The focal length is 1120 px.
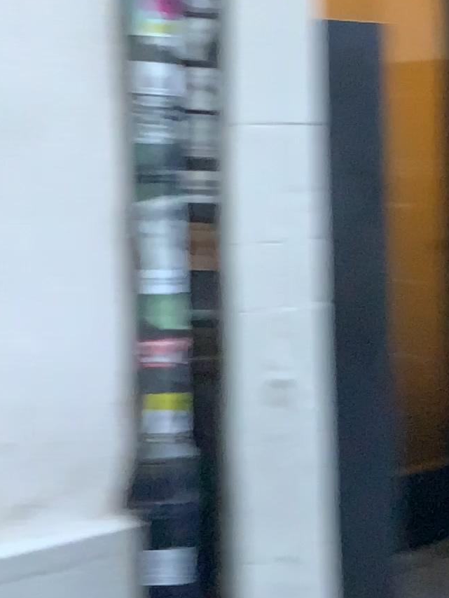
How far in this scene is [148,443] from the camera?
8.46ft

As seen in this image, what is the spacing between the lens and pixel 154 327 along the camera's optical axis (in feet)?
8.49

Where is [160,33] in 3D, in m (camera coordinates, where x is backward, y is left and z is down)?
(-2.50, 0.15, -0.59)

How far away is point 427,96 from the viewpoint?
2.93m

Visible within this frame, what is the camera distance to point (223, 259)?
259 centimetres

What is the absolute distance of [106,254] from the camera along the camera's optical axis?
240 cm

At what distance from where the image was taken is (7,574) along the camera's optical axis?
237 centimetres

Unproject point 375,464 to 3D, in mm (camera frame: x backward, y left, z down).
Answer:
(-2852, -381, 417)

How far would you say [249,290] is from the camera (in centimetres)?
259

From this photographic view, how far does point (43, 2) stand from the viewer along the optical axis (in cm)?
225

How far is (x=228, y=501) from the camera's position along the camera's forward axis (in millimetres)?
2564

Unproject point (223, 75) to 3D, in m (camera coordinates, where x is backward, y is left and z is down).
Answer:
(-2.54, 0.01, -0.51)
